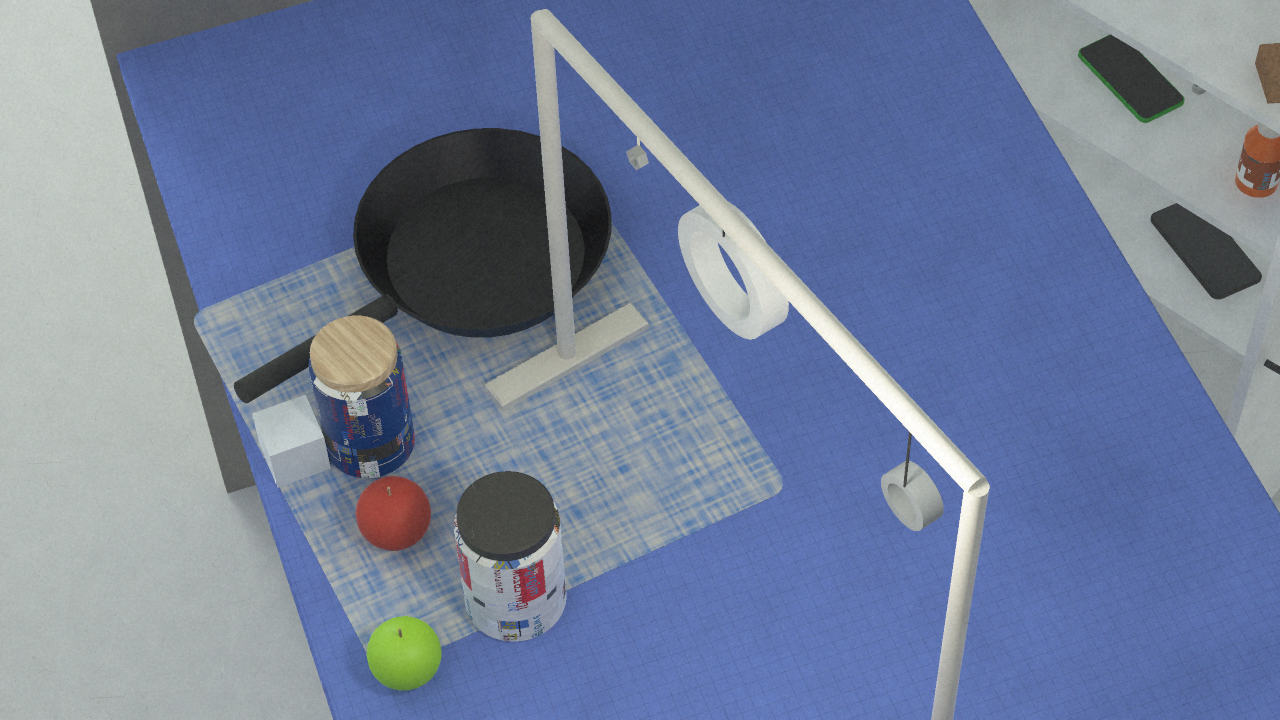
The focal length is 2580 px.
depth to the jar near (361, 396) (m) = 2.18
the point at (300, 489) distance from lens (m) = 2.28
viewer distance to the point at (144, 171) (m) = 2.74
farther from lens, the point at (359, 249) or the point at (865, 369) = point at (359, 249)
camera distance the point at (154, 434) minus the point at (842, 373) (m) = 0.95
distance camera to the point at (468, 507) (m) = 2.09
